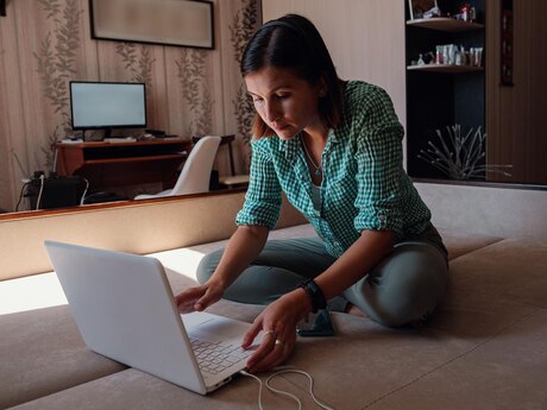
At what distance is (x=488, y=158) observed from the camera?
159 inches

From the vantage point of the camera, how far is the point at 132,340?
1057 mm

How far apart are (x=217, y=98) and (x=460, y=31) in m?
2.30

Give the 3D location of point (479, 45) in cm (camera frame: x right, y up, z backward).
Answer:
(138, 106, -391)

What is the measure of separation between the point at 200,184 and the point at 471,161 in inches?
73.1

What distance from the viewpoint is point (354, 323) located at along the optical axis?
1.31 m

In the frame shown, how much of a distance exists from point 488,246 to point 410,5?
219cm

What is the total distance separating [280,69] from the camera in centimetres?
117

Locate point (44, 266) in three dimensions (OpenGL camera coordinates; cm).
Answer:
(-73, -20, -190)

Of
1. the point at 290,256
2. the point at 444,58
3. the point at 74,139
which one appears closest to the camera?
the point at 290,256

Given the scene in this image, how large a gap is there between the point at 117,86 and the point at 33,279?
3.08 metres

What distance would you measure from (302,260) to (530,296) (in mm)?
584

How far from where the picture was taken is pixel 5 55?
425 cm

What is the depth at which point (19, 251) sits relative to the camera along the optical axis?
72.2 inches

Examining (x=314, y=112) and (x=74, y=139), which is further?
(x=74, y=139)

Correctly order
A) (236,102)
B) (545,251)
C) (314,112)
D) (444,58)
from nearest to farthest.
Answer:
(314,112)
(545,251)
(444,58)
(236,102)

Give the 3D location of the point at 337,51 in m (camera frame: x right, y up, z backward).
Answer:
(0.46, 1.10, -4.21)

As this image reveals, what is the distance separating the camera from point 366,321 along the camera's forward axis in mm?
1325

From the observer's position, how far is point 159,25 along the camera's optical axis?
4976 millimetres

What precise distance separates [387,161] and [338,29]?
3.16 metres

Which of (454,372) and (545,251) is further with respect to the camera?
(545,251)

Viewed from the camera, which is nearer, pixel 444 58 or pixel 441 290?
pixel 441 290

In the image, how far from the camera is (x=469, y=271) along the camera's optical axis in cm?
171
